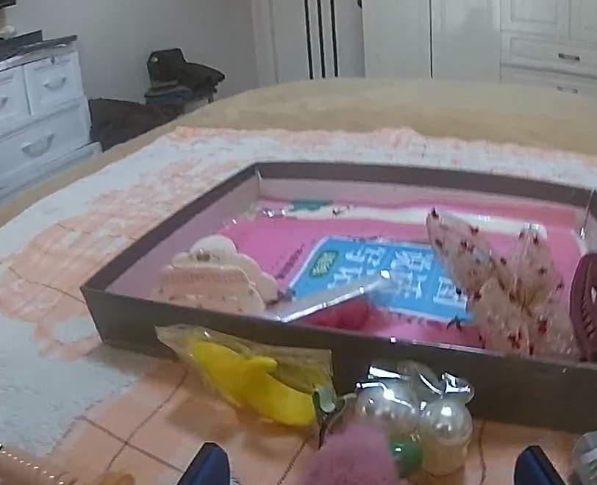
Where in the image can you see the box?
(524, 383)
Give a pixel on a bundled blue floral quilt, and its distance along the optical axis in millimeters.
I'd need a view that shows the bundled blue floral quilt, and this one doesn't.
